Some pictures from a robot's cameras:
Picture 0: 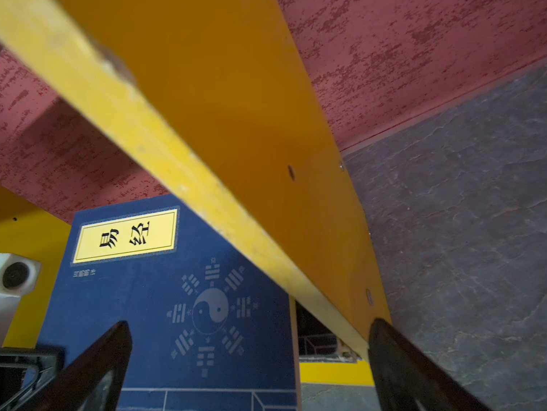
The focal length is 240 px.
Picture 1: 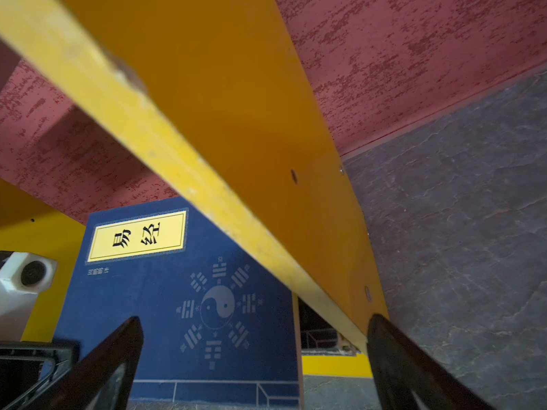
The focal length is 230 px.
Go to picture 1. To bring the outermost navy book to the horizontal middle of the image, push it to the right.
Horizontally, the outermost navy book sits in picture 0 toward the left.
